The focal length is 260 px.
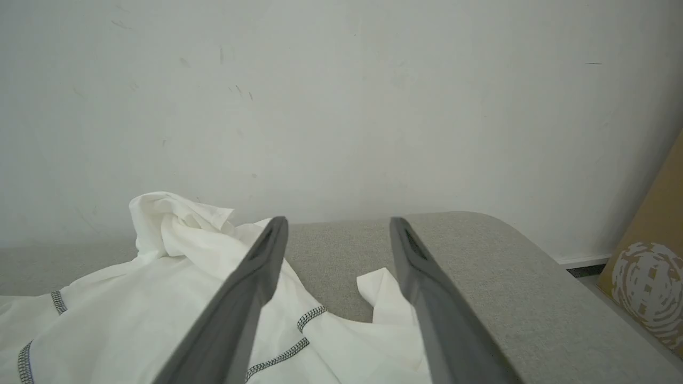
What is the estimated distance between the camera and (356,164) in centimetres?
52.8

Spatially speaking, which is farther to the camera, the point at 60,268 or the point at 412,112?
the point at 412,112

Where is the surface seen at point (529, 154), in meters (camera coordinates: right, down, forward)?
(0.387, -0.116, 0.541)

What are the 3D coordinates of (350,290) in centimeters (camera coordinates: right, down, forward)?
(0.8, 9.2, 30.1)

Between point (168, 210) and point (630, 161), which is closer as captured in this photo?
point (168, 210)

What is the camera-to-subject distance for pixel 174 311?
0.876 ft

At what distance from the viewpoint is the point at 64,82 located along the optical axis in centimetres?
43.0

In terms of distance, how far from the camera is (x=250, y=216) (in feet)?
1.865

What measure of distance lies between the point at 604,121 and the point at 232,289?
0.745 m

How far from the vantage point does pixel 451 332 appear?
2.57 inches

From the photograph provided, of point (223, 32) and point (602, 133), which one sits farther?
point (602, 133)

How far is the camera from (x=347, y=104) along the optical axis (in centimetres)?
47.6

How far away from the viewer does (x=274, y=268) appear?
9.0cm

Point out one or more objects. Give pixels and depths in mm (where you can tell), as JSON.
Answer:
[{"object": "shirt", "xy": [133, 303], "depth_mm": 279}, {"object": "brown cardboard box", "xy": [651, 266]}]

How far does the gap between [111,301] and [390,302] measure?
305 millimetres

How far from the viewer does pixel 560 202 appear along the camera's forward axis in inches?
23.61

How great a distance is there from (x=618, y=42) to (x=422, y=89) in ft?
1.223

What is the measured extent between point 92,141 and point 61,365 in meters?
0.440
